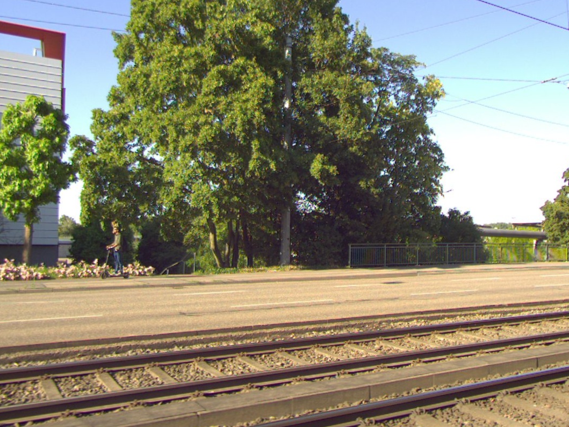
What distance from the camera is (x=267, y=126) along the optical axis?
22.9 meters

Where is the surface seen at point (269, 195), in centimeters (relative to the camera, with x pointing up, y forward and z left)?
(80, 2479, 69)

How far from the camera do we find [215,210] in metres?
23.5

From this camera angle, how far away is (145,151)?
3112 cm

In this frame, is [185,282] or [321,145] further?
[321,145]

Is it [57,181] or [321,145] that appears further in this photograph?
[321,145]

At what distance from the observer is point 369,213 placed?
28475mm

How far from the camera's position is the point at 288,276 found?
2104cm

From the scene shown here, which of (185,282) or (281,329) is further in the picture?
(185,282)

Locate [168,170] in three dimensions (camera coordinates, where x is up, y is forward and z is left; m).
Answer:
(1.80, 22.85, 5.04)

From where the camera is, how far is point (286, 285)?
16899mm

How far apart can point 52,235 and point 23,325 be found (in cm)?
5804

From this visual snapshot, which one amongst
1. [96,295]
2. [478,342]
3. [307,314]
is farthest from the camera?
[96,295]

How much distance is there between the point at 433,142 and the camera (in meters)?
37.0

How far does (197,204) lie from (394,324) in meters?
14.5

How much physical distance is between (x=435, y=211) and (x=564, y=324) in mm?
27542

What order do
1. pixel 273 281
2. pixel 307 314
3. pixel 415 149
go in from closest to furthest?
pixel 307 314 < pixel 273 281 < pixel 415 149

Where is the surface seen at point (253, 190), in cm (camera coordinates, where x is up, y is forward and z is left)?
(104, 2439, 144)

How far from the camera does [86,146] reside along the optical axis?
25470mm

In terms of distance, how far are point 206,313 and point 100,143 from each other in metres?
16.8

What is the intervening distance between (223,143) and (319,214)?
40.6ft

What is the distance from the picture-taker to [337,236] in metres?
27.9

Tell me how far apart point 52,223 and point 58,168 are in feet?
151
